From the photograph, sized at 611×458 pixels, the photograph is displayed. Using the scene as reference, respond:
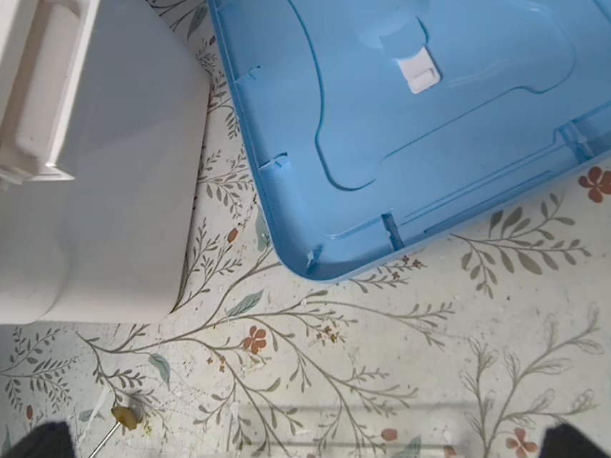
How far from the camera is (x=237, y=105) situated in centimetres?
33.8

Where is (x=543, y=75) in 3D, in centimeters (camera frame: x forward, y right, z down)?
(26.0, 13.2, -8.1)

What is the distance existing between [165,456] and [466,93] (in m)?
0.277

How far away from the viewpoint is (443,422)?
0.249 m

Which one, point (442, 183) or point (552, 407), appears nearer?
point (552, 407)

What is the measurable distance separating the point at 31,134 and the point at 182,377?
7.02 inches

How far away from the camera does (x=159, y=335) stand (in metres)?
0.339

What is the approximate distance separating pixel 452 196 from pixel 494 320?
64mm

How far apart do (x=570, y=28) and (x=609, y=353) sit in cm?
16.2

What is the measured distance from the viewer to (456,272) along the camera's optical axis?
10.33 inches

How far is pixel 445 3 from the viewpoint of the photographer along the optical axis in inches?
11.64

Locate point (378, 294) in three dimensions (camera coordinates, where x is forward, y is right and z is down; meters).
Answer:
(0.279, 0.042, 0.034)

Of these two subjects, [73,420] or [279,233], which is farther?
[73,420]

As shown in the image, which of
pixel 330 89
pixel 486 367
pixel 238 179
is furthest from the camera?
pixel 238 179

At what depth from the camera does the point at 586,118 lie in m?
0.246

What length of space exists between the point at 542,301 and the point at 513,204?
4.6 cm

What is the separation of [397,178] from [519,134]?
70 millimetres

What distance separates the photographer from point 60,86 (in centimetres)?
21.7

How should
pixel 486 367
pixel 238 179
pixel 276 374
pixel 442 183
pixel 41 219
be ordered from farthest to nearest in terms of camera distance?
pixel 238 179 → pixel 276 374 → pixel 442 183 → pixel 486 367 → pixel 41 219

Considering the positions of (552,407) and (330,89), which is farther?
(330,89)

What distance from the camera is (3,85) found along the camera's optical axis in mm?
191

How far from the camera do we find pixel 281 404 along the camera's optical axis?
0.288m

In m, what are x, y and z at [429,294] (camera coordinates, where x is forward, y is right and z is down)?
(0.266, 0.067, 0.032)
